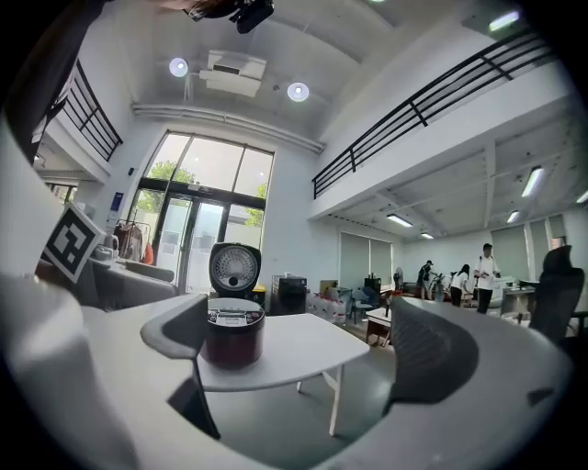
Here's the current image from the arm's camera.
Prompt: depth of the cooker @ (233, 331)
Report lengths in m.
Response: 0.3 m

Prompt: depth of the point at (330, 316)
Report lengths in m.
Response: 2.6 m

Prompt: depth of the point at (318, 282)
Report lengths in m.
Response: 3.5 m

